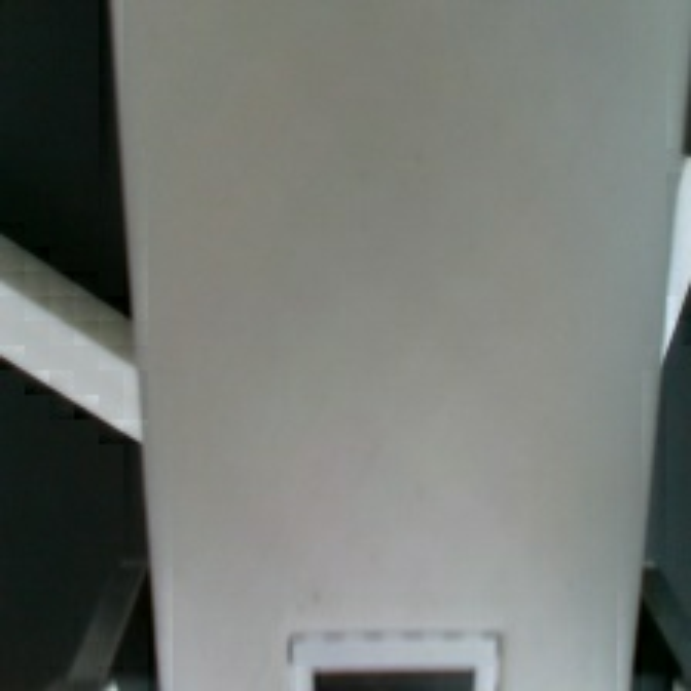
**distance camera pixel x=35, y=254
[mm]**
238 mm

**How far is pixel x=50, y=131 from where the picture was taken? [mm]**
231 mm

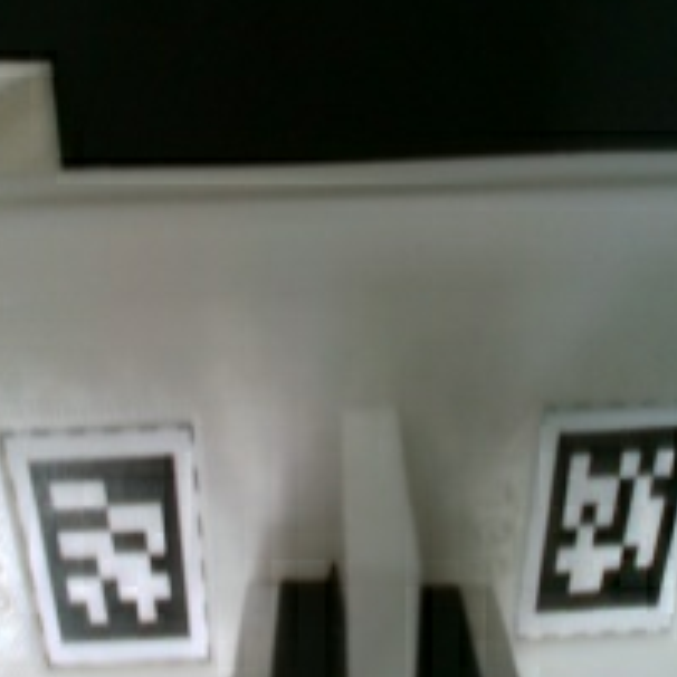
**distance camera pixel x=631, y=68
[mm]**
124 mm

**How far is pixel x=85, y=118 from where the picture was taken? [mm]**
118 mm

